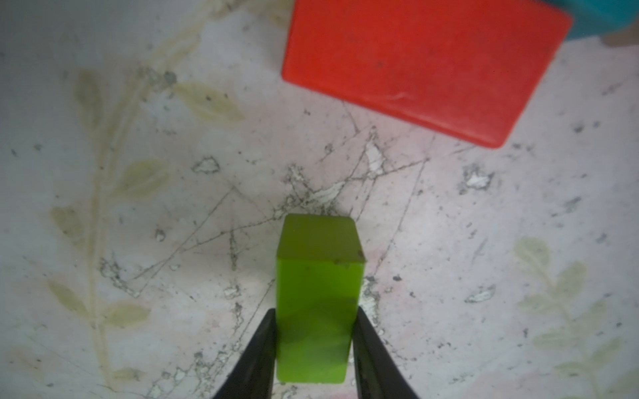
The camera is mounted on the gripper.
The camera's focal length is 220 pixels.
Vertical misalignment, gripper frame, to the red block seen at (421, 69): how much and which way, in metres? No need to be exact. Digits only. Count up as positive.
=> +0.09
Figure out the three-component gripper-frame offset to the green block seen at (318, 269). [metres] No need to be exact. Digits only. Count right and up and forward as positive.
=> [+0.00, +0.03, -0.01]
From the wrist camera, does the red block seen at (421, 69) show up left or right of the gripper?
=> right
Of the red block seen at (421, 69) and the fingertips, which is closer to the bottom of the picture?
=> the fingertips
